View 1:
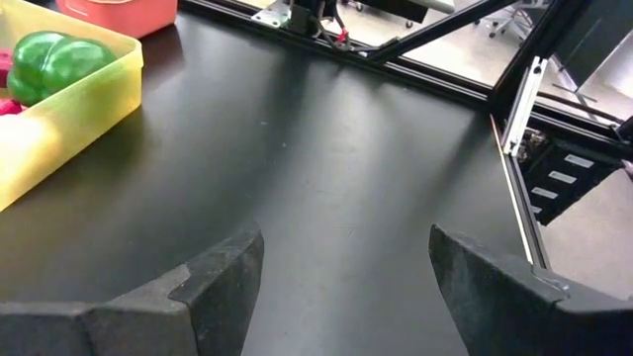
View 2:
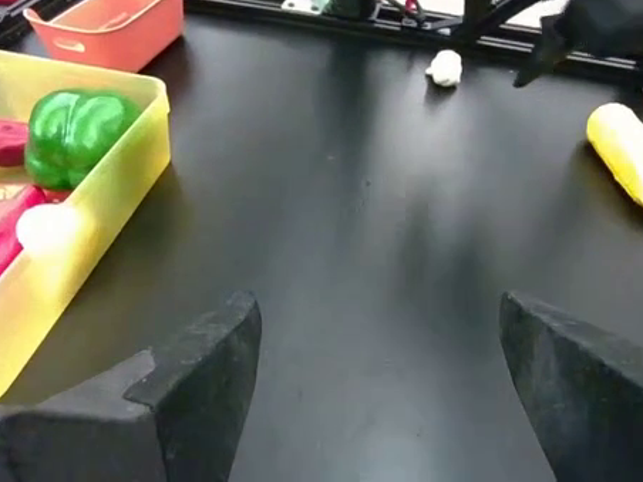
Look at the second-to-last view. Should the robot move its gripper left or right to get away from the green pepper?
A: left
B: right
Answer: B
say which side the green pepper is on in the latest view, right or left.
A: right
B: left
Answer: B
